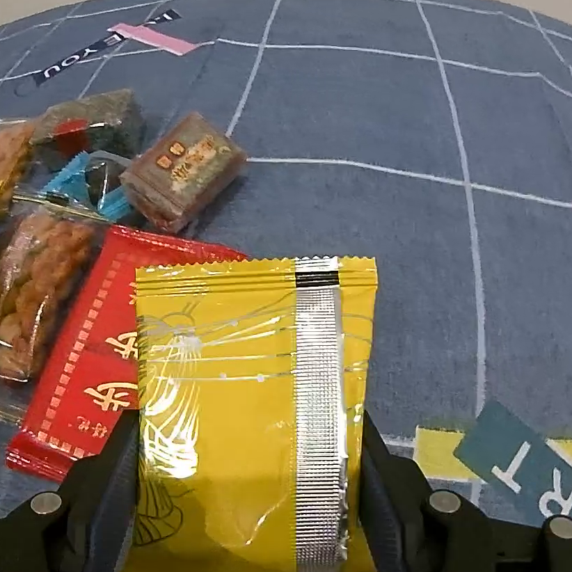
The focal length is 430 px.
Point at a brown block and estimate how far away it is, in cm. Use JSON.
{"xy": [188, 167], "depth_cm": 17.3}
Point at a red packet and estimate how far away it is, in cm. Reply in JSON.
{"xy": [85, 364], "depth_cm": 14.6}
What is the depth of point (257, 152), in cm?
20.8
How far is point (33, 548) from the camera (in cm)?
6.0
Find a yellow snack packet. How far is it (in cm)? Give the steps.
Position in the image: (253, 393)
Edge pixels: (140, 434), (364, 428)
Size in the image = √((364 − 140)² + (434 − 428)²) = 224 px
True size ≈ 5.5 cm
Distance = focal length × true size / size in the image = 430 × 5.5 / 224 = 10.6 cm
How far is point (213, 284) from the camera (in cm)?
11.8
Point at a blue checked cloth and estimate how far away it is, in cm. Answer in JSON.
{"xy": [525, 253], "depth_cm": 16.1}
